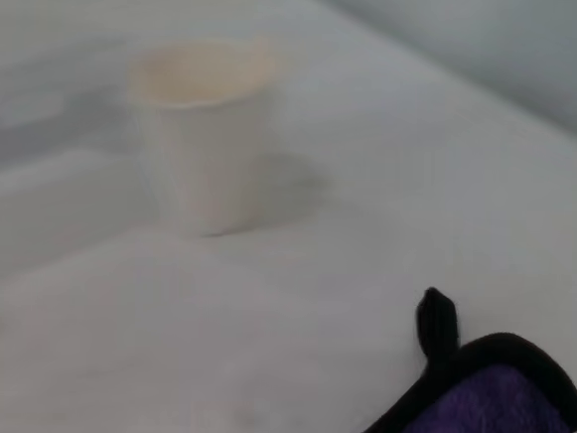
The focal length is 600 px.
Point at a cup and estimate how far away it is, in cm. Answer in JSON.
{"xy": [205, 130], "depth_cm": 25.5}
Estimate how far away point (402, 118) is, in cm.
39.9
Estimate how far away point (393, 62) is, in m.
0.46
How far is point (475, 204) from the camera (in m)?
0.34
